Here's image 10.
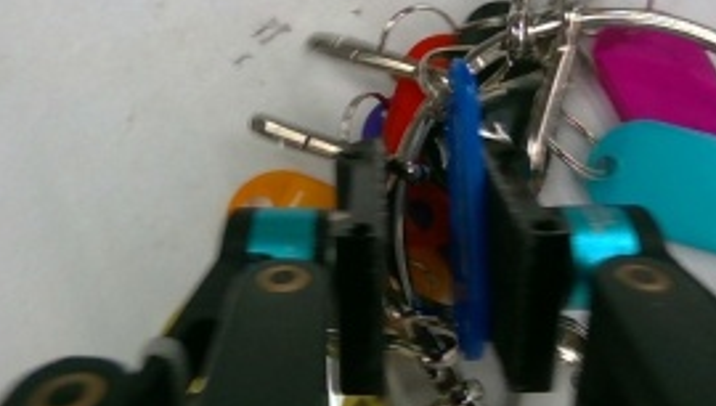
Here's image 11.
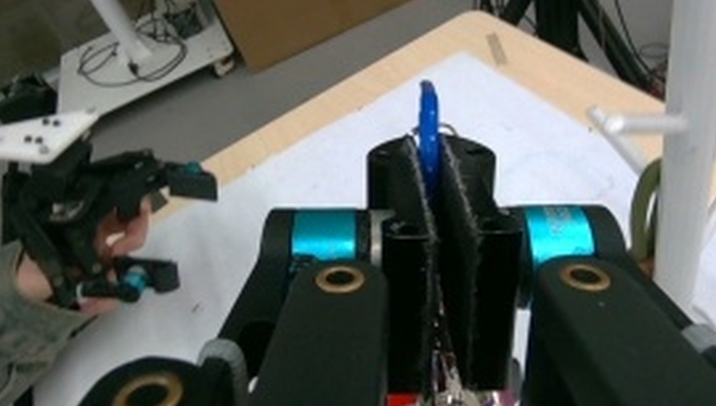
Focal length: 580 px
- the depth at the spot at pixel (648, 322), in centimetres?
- 6 centimetres
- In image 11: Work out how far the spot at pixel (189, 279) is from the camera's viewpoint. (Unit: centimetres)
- 51 centimetres
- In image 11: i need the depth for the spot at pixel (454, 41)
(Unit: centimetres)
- 67 centimetres
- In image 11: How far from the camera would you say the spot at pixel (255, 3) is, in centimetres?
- 181 centimetres
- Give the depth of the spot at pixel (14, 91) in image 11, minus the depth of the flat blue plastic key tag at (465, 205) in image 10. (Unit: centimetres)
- 192 centimetres
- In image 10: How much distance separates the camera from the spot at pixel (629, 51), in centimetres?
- 11 centimetres
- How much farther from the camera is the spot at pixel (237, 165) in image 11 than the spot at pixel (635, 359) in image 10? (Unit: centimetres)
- 57 centimetres
